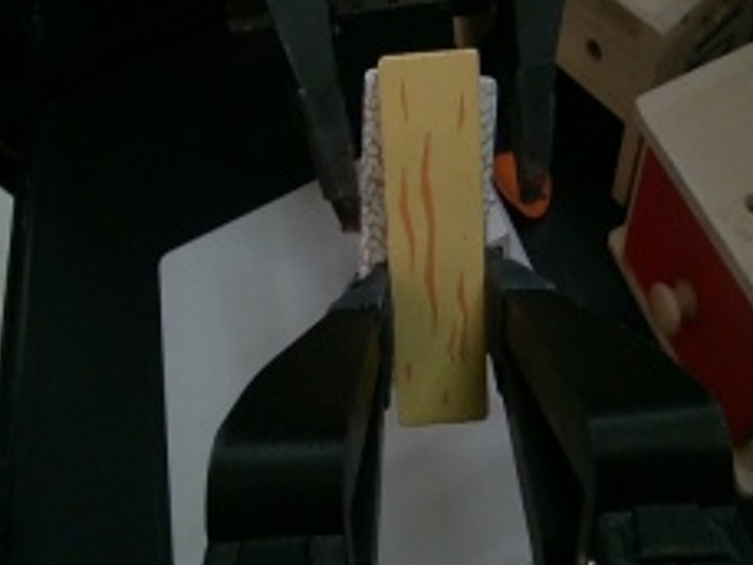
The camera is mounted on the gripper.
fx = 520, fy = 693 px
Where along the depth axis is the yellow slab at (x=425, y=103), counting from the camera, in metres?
0.129
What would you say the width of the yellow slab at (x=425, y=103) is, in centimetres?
2.3
